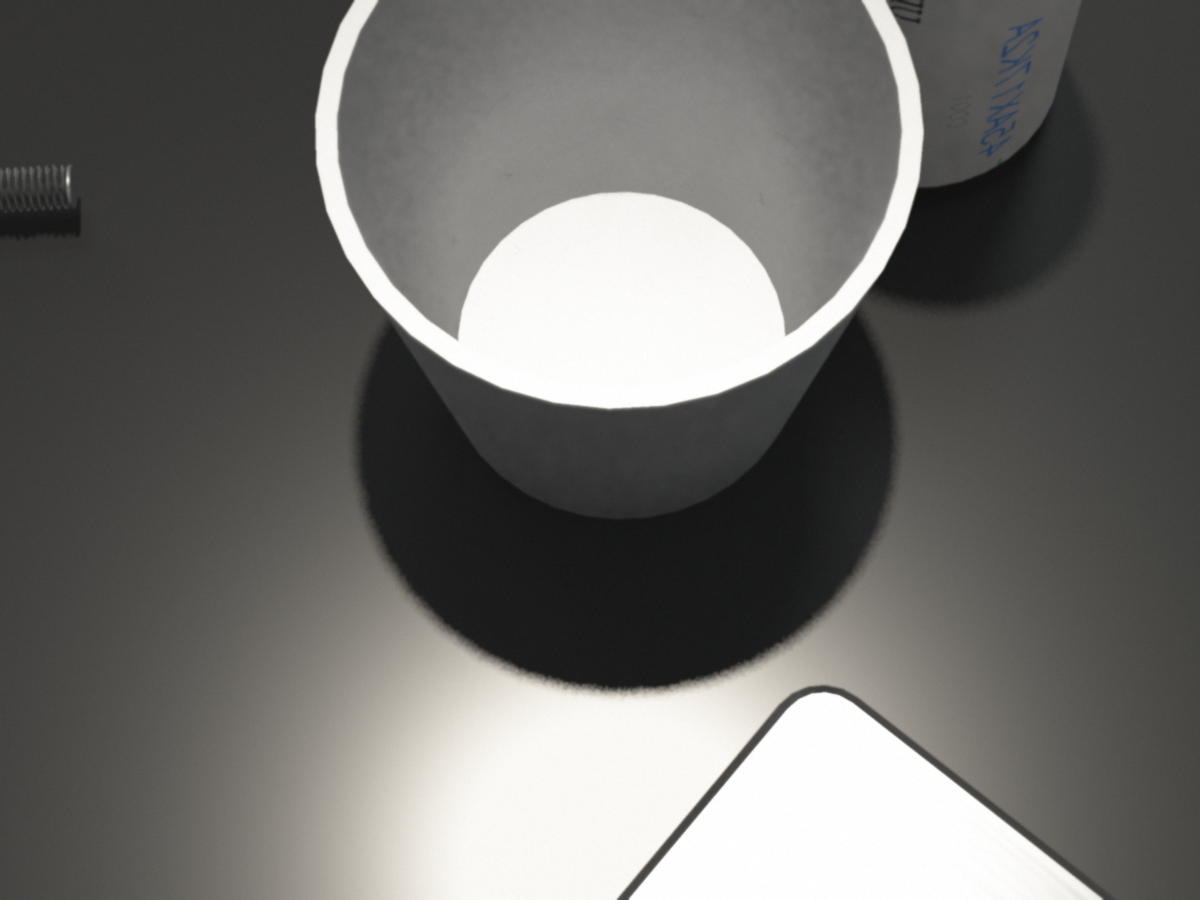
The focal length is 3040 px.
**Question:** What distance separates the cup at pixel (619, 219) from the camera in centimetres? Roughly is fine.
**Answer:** about 53 centimetres

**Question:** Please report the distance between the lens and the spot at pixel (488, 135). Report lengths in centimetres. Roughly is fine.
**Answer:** about 50 centimetres

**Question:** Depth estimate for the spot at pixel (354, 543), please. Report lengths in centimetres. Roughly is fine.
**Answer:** about 51 centimetres

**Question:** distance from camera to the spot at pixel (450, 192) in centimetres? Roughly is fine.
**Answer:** about 50 centimetres

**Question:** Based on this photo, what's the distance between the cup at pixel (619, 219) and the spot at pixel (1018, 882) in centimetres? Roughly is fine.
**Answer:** about 13 centimetres

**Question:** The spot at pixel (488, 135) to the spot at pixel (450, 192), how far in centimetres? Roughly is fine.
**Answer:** about 1 centimetre

